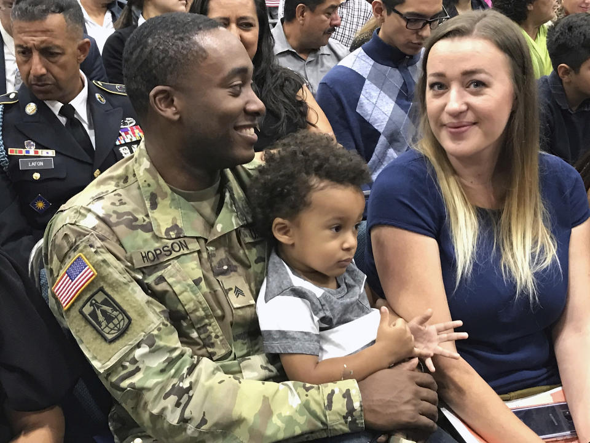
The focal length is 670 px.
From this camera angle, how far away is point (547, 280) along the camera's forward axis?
1852 mm

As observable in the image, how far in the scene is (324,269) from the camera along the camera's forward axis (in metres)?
1.75

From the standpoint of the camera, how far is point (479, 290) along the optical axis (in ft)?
5.90

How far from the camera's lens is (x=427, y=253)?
1.79 metres

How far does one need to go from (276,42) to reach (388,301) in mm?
2488

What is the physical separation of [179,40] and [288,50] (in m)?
2.40

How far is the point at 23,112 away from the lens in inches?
108

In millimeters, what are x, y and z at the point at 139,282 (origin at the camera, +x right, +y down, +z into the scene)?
(-361, 142, 1551)

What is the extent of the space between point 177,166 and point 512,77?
0.96 m

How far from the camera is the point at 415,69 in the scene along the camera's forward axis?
3.12m

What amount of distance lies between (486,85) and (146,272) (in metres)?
1.04

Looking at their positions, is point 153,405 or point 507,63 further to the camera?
point 507,63

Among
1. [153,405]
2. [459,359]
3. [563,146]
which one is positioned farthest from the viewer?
[563,146]

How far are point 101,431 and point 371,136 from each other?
1764 mm

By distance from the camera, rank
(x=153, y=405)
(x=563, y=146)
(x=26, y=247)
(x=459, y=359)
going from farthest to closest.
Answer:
1. (x=563, y=146)
2. (x=26, y=247)
3. (x=459, y=359)
4. (x=153, y=405)

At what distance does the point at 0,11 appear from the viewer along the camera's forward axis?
138 inches

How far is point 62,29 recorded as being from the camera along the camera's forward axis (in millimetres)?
2783

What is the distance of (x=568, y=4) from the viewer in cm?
522

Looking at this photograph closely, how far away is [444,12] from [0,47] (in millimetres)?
2310

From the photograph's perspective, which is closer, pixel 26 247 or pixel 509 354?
pixel 509 354

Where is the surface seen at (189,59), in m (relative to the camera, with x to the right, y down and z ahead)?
(-0.26, -0.40, 1.63)

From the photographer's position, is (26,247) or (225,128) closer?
(225,128)

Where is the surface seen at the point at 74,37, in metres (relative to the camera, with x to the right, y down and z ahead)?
(-0.93, -0.78, 2.82)
